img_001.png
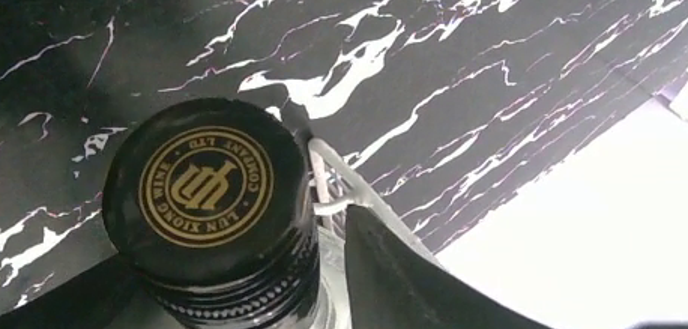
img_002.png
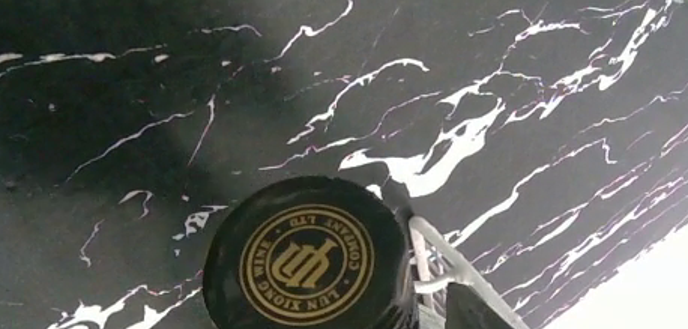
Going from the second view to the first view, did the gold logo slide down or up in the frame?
up
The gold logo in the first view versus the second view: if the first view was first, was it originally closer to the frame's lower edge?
no
